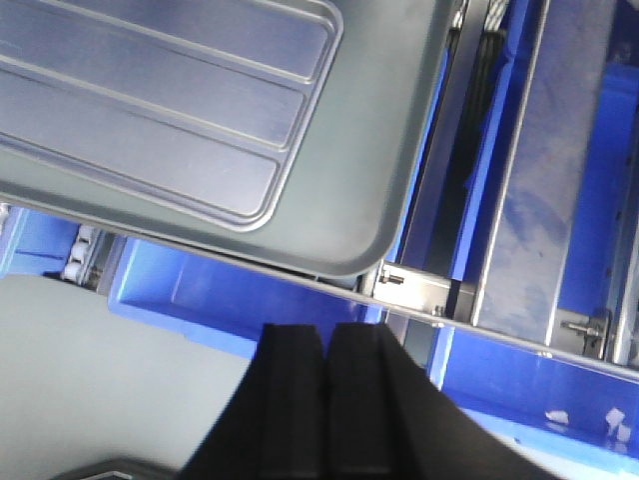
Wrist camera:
Prompt: What's the distance to the point at column 54, row 185 from the camera position? Answer in cm.
Response: 27.6 cm

Prompt: What is the distance between the camera and the point at column 542, row 385? Answer in cm.
Response: 73.0 cm

Prompt: What's the length of the vector from the point at column 54, row 185 to the point at column 442, row 23? Answer in cm.
Response: 23.7 cm

